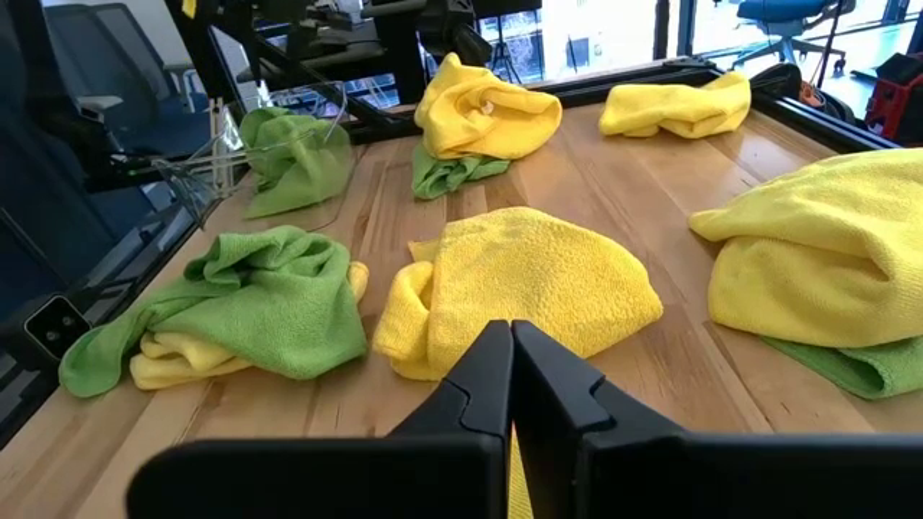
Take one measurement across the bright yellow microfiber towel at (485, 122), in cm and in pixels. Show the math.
True size ≈ 15.7 cm
Edge pixels: (423, 96), (540, 146)
Apparent size = √((540 - 423)² + (146 - 96)²) = 127 px
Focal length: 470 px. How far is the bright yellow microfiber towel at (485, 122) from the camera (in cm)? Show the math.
Distance from the camera = focal length × true size / apparent size = 470 × 15.7 / 127 = 58.1 cm
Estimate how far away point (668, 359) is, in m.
0.297
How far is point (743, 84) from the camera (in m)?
0.577
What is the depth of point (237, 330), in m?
0.318
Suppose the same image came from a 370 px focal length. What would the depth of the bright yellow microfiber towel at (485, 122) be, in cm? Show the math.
Distance from the camera = focal length × true size / apparent size = 370 × 15.7 / 127 = 45.7 cm
